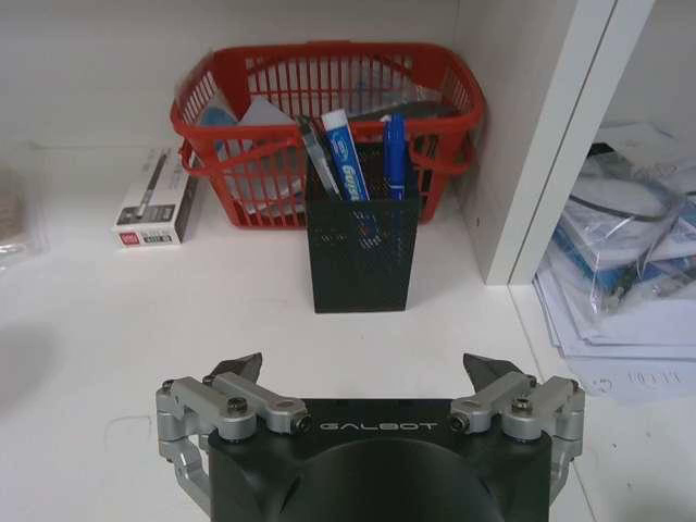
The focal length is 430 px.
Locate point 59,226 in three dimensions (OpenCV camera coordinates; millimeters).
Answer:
(-279, -37, 413)

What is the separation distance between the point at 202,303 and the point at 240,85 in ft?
0.794

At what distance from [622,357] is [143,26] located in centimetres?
51.5

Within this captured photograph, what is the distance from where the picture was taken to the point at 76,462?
0.840ft

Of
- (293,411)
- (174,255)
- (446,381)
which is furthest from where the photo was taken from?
(174,255)

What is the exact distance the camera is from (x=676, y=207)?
358mm

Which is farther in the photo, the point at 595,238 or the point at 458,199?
the point at 458,199

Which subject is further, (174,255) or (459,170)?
(174,255)

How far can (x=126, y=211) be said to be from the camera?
39.1 centimetres

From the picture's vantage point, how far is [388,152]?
0.298 meters

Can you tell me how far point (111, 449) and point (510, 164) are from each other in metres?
0.320

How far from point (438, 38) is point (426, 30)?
1.5 centimetres

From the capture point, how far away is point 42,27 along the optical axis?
1.383 ft

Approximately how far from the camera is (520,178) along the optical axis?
277 millimetres

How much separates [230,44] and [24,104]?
10.00 inches

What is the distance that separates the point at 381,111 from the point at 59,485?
39.9 cm

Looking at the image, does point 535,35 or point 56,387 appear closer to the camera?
point 535,35

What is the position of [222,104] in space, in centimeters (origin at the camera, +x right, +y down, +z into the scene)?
(-12.2, -16.0, 42.6)

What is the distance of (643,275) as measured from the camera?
0.315 meters

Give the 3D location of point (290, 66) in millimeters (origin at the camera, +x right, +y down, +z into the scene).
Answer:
(-55, -207, 443)

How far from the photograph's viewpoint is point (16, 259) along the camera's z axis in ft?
1.255

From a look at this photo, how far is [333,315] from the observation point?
1.091 feet

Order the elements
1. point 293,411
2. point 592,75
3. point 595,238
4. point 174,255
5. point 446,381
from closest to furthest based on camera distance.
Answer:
point 293,411, point 592,75, point 446,381, point 595,238, point 174,255
